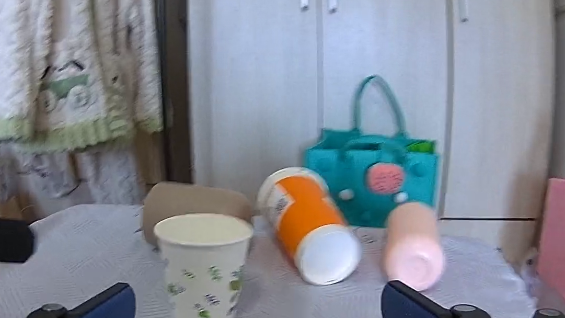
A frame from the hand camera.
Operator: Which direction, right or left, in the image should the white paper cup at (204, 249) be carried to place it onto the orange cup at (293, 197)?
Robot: right
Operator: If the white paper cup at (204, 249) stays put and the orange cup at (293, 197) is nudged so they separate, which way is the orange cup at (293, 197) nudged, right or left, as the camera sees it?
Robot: right
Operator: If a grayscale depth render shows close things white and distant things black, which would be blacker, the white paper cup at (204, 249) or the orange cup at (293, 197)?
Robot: the orange cup
